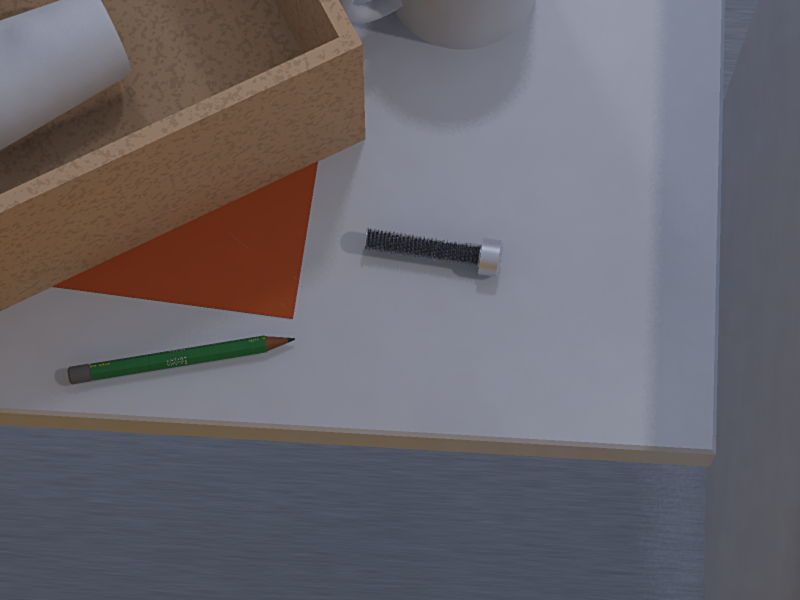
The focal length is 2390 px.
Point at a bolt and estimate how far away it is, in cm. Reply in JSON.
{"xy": [439, 249], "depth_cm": 119.5}
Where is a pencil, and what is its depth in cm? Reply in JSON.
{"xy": [174, 358], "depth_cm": 118.2}
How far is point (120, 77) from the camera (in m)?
1.20
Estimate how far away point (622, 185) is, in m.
1.22
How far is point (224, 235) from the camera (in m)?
1.21
